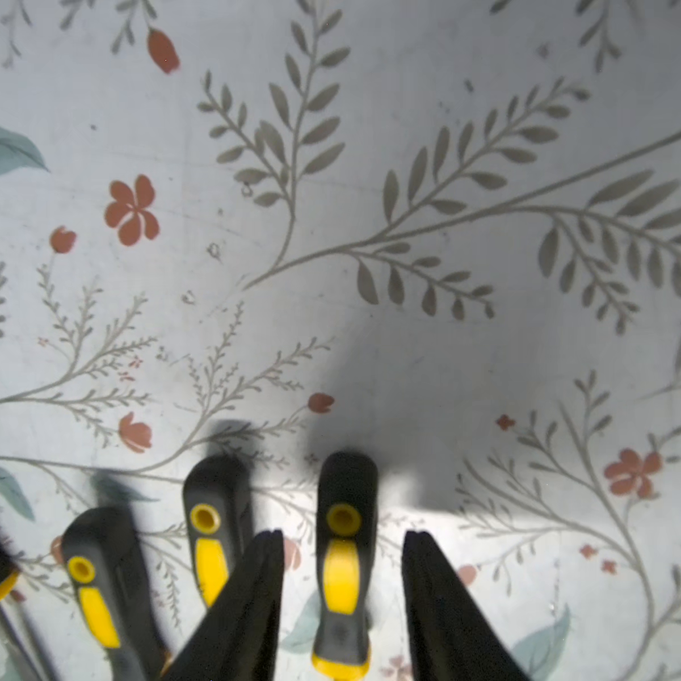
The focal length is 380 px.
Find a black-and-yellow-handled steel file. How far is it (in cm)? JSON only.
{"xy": [346, 523], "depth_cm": 9.3}
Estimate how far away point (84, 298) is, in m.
0.109
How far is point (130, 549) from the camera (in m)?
0.118
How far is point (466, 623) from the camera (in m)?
0.063
